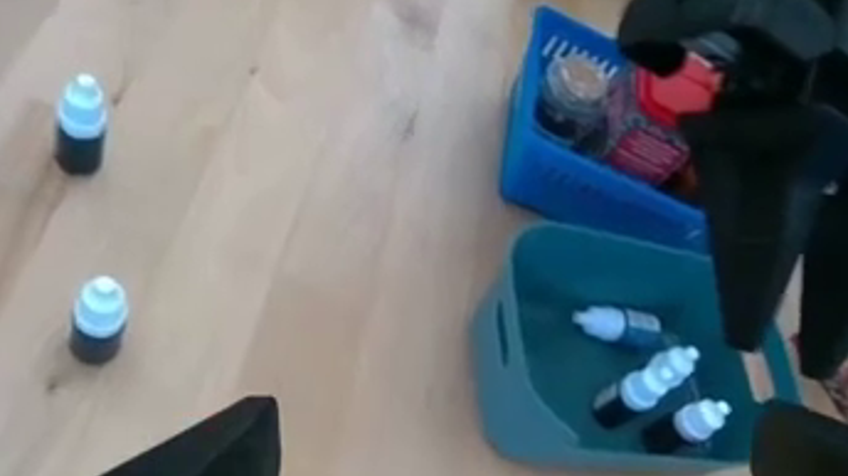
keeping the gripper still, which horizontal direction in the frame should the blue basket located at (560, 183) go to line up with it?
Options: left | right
left
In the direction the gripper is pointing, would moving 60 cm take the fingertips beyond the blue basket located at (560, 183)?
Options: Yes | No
Yes
